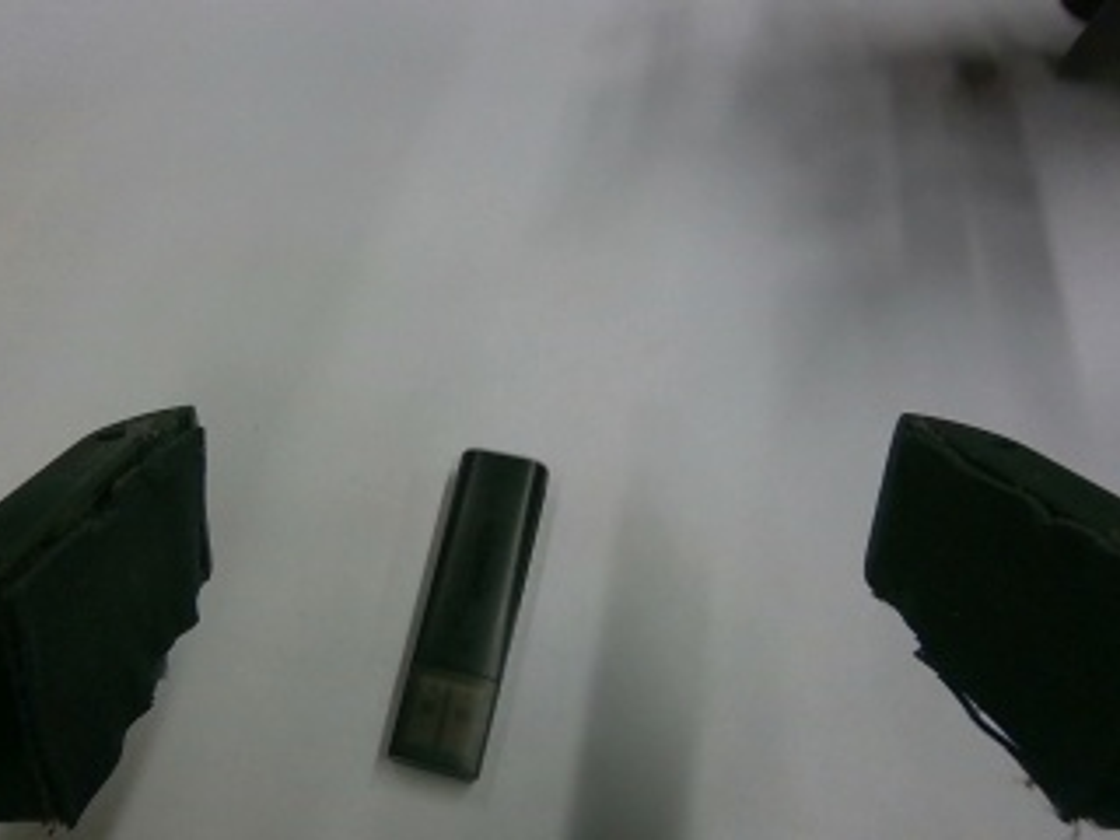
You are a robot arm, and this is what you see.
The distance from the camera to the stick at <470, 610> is 138 mm.
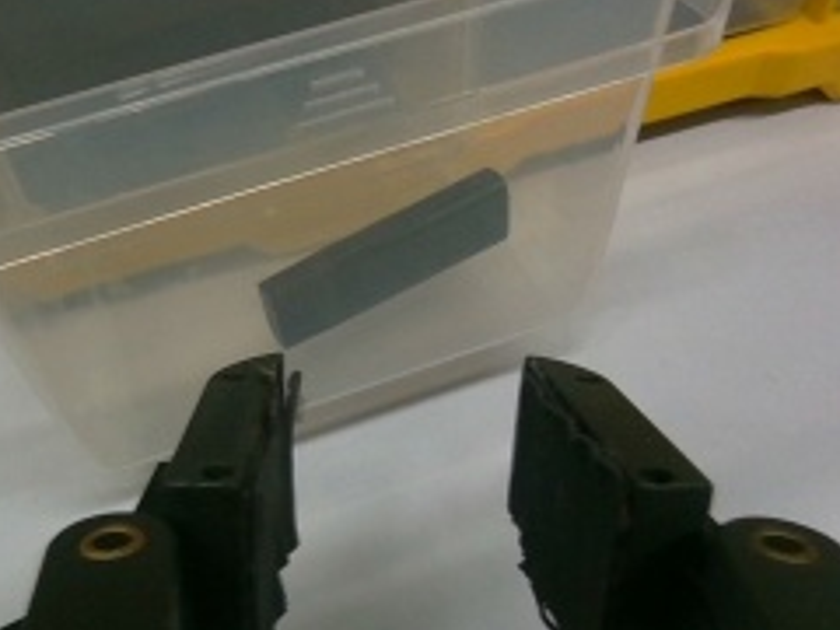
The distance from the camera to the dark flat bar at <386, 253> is 139 mm.
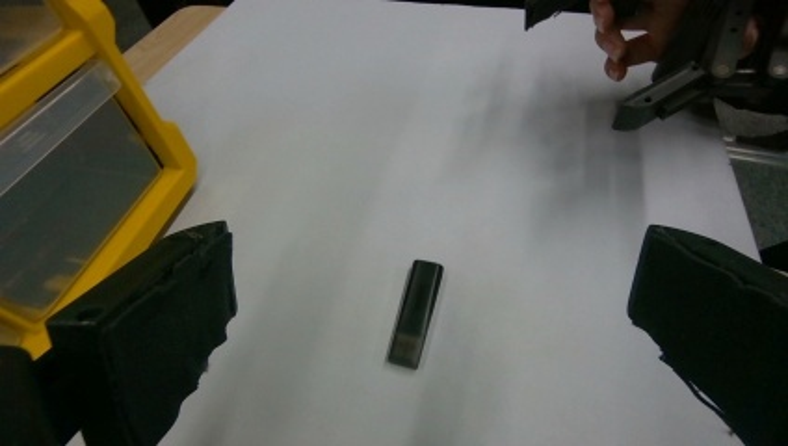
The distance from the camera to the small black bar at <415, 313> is 218 mm.
